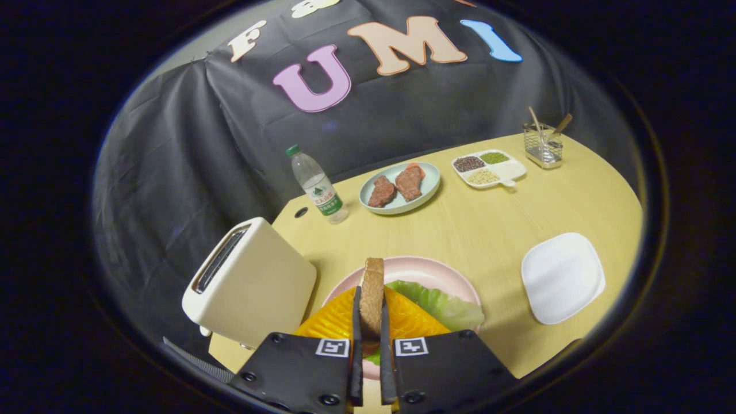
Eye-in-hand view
[request] What's the z-distance of pixel column 444, row 220 from the camera in metres?
[reply] 0.338 m
[request] nearer the camera? pixel column 299, row 167 or pixel column 390, row 249
[reply] Pixel column 390, row 249
[request] What depth would a depth sensor at the camera report for pixel column 505, row 245 in metres?
[reply] 0.236 m
[request] please estimate depth for pixel column 454, row 88
(in metres)
[reply] 0.491 m
[request] depth check: pixel column 321, row 205 beyond pixel column 213, row 180? Return a boolean.
[reply] False
[request] How far do you reckon pixel column 454, row 88 is from pixel column 390, row 249 in metres?
[reply] 0.680 m
